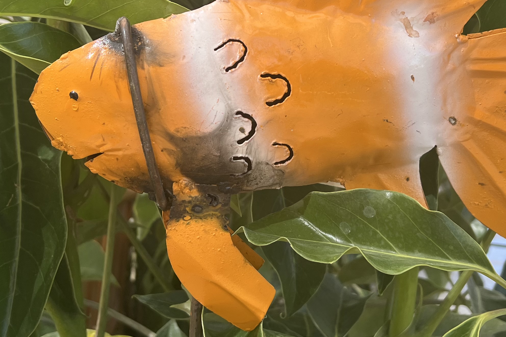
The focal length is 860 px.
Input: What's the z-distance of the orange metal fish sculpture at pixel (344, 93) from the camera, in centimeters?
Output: 38 centimeters, roughly.
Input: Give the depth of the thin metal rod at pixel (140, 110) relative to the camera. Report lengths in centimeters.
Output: The depth is 36 centimeters.
